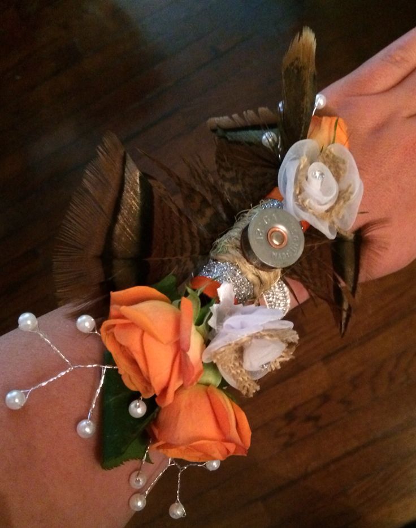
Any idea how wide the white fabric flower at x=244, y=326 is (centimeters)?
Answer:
Approx. 3.1 cm
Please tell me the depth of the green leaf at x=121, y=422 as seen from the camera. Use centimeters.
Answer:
Approx. 27.1 cm
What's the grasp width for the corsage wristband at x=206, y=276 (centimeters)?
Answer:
Approx. 11.5 cm
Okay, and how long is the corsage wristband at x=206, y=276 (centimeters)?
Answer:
Approx. 18.5 cm
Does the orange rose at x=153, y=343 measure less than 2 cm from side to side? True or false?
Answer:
False
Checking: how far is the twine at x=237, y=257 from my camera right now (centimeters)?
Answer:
Approx. 28.7 cm
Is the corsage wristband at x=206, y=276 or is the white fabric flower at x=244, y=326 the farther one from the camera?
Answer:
The corsage wristband
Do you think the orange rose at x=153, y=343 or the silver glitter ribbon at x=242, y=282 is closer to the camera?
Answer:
The orange rose
